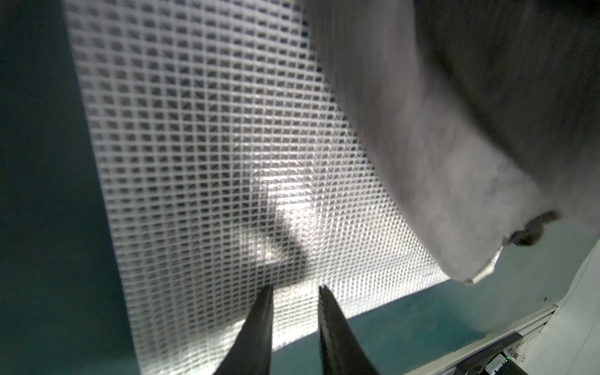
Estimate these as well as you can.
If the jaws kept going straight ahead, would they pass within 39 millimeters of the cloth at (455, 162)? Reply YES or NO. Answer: NO
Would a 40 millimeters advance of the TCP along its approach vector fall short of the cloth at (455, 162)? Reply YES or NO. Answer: NO
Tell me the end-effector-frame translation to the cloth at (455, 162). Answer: 66 millimeters right; 55 millimeters up; 20 millimeters forward
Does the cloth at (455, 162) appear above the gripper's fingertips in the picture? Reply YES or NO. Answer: YES
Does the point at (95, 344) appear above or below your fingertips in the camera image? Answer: below
